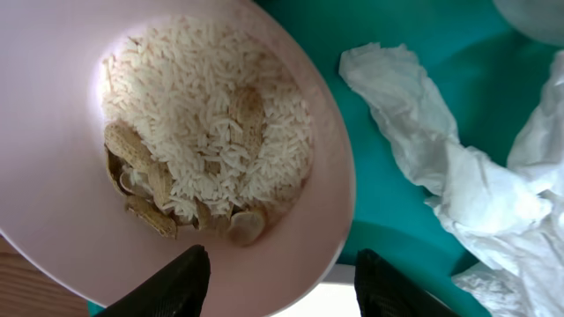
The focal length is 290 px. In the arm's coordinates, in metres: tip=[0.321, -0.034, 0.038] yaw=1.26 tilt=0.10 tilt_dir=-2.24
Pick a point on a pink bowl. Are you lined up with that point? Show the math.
Pink bowl: pixel (97, 250)
Where the gripper would land: (287, 208)
Offset right in the image ≈ -0.079 m
Offset up in the image ≈ -0.016 m
Image right, in the arm's axes = (cos(yaw), sin(yaw)) = (cos(1.26), sin(1.26)) = (0.306, 0.952)
Image up, in the arm's axes = (-sin(yaw), cos(yaw)) = (-0.952, 0.306)
Move = offset right × image right + offset up × image up = -0.079 × (0.306, 0.952) + (-0.016) × (-0.952, 0.306) = (-0.009, -0.080) m
Goal = tip + move = (0.321, -0.034) + (-0.009, -0.080) = (0.312, -0.114) m
Distance to move = √((-0.009)² + (-0.080)²) = 0.081 m
Lined up (within 0.02 m)? 0.081 ≥ 0.02, so no
